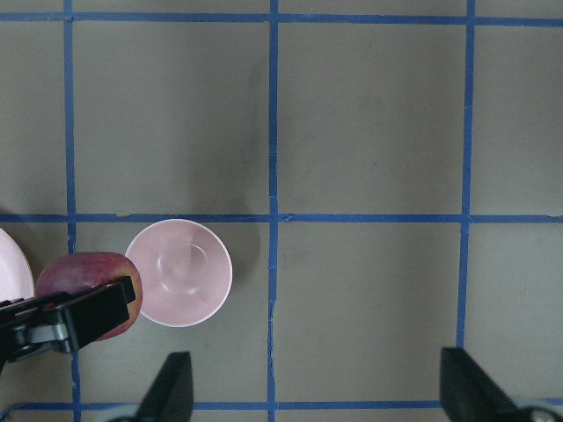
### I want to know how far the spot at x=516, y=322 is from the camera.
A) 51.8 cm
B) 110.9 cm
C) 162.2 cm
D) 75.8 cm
A

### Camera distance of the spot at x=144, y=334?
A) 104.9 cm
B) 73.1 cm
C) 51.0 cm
C

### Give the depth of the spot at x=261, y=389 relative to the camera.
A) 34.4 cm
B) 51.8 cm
B

